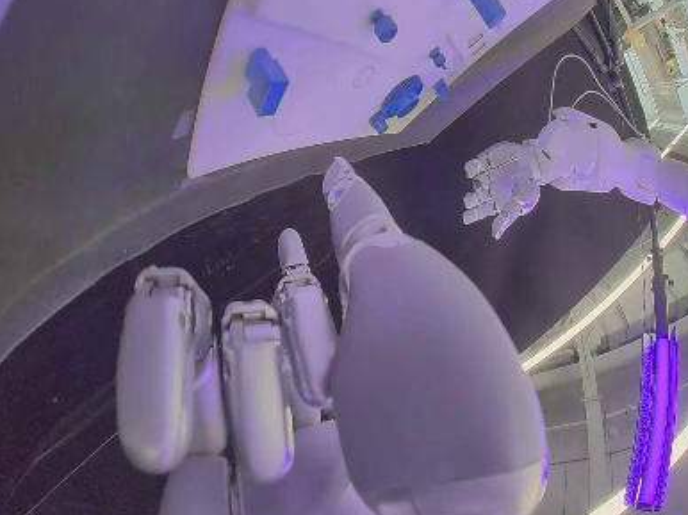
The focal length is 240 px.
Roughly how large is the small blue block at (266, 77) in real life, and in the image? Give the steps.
Actual span ≈ 3.2 cm
Endpoints: (264, 48), (270, 115)
Span in the image = √((270 - 264)² + (115 - 48)²) = 67 px
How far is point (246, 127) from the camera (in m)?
0.15
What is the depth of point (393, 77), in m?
0.22
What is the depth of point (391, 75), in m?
0.22
